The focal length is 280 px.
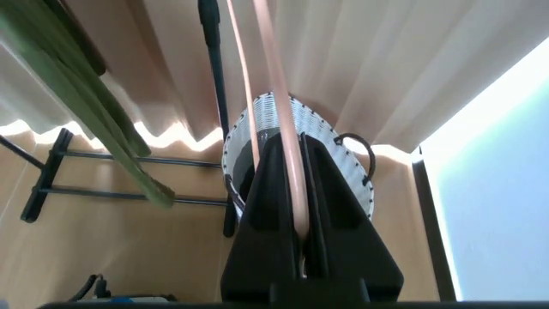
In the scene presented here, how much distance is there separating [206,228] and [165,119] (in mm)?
470

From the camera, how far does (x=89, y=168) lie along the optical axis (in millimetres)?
1084

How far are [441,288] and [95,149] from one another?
56.79 inches

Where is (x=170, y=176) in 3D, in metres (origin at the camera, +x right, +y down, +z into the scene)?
(-0.412, 0.084, 1.101)

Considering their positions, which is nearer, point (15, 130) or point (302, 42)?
point (302, 42)

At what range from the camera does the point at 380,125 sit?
1116 millimetres

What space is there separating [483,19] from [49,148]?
59.01 inches

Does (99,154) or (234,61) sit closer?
(234,61)

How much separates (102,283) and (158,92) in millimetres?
678

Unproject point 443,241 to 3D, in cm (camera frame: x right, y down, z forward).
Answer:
(63.5, 32.4, 103.9)

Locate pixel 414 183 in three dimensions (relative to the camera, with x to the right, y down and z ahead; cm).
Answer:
(60.7, 12.2, 120.4)

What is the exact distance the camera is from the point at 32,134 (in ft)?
3.652

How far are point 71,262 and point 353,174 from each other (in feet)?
3.239

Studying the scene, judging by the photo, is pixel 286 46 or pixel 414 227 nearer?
pixel 286 46

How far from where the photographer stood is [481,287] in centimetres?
89.0

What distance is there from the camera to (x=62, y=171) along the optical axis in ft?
3.513

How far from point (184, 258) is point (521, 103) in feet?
3.747

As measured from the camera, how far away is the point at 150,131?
3.723 ft

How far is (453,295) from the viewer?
98.1cm

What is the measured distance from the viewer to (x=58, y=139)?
110.8 cm

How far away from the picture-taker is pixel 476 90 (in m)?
0.867
